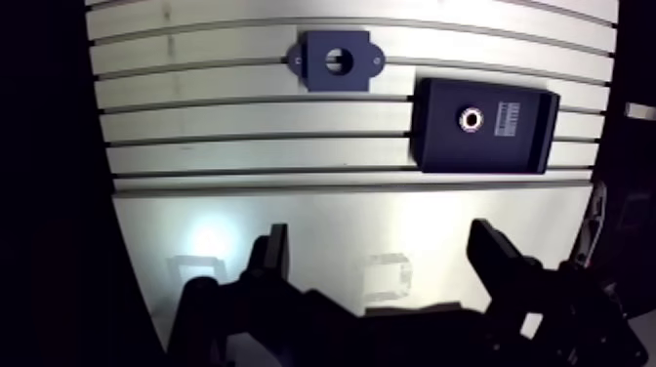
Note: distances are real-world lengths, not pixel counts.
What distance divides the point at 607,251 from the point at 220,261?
2425mm

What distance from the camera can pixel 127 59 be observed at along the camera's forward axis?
0.433 metres

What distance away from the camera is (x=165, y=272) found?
22.35 inches

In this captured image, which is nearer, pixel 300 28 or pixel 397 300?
pixel 300 28

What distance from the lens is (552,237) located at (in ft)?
1.864

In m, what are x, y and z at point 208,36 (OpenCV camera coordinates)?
(-0.131, -0.188, 0.428)

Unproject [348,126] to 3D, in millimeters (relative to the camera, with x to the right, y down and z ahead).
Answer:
(46, -80, 487)

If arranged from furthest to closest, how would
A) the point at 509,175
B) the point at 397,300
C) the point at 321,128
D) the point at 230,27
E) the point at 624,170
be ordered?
the point at 624,170 > the point at 397,300 > the point at 509,175 > the point at 321,128 > the point at 230,27

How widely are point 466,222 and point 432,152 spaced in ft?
0.441

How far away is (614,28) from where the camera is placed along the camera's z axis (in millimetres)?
418

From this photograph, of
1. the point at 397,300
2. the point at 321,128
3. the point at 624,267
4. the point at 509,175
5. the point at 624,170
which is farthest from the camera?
the point at 624,267

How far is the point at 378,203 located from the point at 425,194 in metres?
0.070

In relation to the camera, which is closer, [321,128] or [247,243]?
[321,128]

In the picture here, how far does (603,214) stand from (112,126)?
32.67 inches

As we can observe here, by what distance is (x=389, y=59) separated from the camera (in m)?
0.455

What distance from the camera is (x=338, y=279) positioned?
1.917 ft

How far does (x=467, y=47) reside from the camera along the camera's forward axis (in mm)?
441

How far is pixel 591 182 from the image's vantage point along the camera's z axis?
533 mm

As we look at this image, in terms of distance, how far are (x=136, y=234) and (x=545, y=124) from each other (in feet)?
2.092

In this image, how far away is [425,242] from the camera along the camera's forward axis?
56.0cm

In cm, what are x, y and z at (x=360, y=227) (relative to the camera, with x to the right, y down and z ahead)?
(6.9, 5.9, 54.4)

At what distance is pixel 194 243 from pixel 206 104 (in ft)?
0.691

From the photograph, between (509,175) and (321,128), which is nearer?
(321,128)
